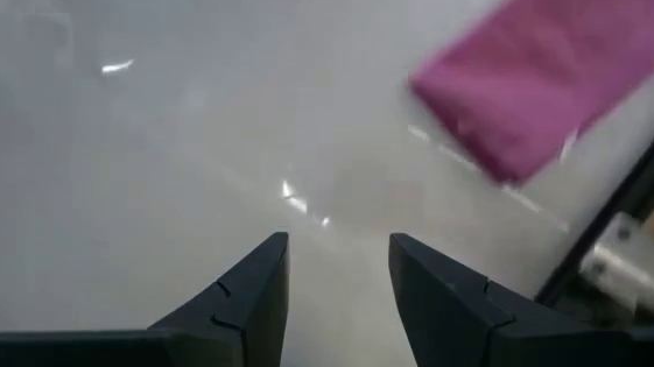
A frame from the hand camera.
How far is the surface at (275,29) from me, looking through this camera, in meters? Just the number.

0.327

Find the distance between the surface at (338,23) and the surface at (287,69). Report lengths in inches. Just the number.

2.3

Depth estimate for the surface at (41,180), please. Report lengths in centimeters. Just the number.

34.8

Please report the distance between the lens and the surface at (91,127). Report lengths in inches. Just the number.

13.5

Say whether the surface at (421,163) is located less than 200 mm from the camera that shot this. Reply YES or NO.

NO

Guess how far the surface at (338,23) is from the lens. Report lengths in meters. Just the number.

0.322

